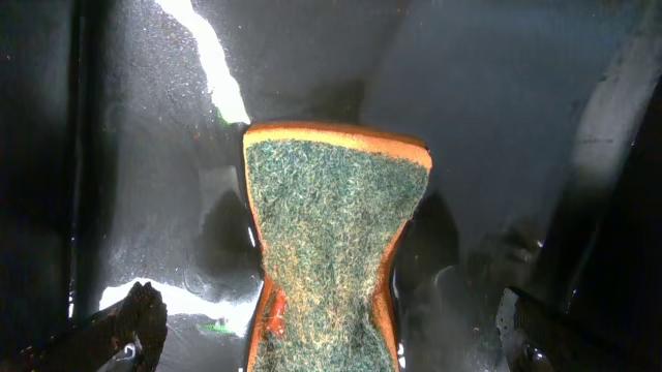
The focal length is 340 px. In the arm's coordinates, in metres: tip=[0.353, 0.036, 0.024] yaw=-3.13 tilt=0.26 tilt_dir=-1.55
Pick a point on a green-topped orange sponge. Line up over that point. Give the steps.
Green-topped orange sponge: pixel (336, 238)
Going straight down, the gripper lands at: (328, 300)
Error right in the image: about 0.002 m
Error up in the image: about 0.018 m
Image right, in the arm's axes = (cos(yaw), sin(yaw)) = (cos(-3.13), sin(-3.13)) = (-1.000, -0.012)
Image up, in the arm's axes = (-sin(yaw), cos(yaw)) = (0.012, -1.000)
Move = error right * image right + error up * image up = 0.002 * (-1.000, -0.012) + 0.018 * (0.012, -1.000) = (-0.002, -0.018) m
New position = tip + move = (0.353, 0.036) + (-0.002, -0.018) = (0.351, 0.018) m
Length of the move = sqrt((-0.002)^2 + (-0.018)^2) = 0.018 m
Lined up to begin with (within 0.02 m)? 0.018 < 0.02, so yes
